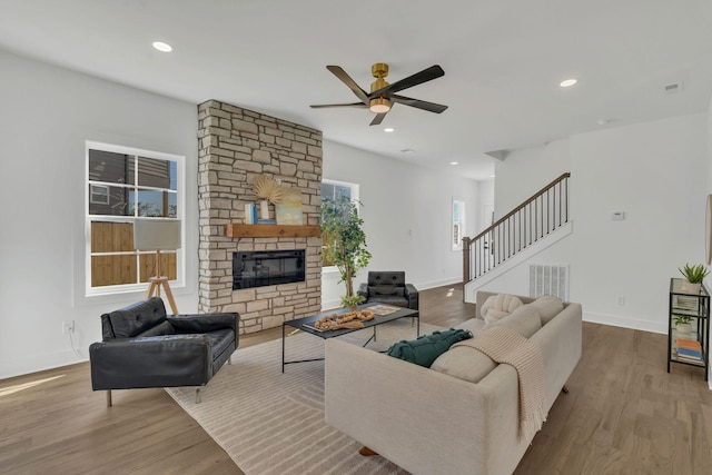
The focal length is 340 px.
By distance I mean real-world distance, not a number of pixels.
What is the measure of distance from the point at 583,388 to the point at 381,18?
11.3 ft

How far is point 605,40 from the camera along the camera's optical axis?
2.74 meters

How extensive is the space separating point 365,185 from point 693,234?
4.89 meters

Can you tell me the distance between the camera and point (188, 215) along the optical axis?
4.26 metres

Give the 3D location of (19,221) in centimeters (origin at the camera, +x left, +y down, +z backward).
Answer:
(316, -15, -316)

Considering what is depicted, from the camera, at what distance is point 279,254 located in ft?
16.2

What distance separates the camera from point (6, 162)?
10.1 ft

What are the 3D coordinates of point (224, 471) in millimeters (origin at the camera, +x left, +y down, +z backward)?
(751, 1331, -1918)

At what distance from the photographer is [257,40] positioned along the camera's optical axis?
279 centimetres

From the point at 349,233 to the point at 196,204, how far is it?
200 centimetres

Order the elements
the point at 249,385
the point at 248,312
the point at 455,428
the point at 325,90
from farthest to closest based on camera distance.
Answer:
the point at 248,312
the point at 325,90
the point at 249,385
the point at 455,428

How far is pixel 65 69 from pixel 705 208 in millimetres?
7383

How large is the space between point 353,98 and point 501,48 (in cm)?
169

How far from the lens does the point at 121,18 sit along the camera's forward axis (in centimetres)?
252

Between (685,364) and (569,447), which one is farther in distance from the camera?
(685,364)

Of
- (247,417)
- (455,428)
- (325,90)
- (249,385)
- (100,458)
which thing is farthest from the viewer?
(325,90)

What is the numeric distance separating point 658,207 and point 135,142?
674 cm

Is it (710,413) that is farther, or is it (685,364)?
(685,364)

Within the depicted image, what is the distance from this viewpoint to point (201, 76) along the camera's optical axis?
3459 millimetres

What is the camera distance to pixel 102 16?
2.50 metres

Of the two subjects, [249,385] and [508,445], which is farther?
[249,385]

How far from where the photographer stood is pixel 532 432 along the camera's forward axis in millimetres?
1725

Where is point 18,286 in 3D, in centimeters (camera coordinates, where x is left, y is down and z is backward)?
(317, 46, -316)
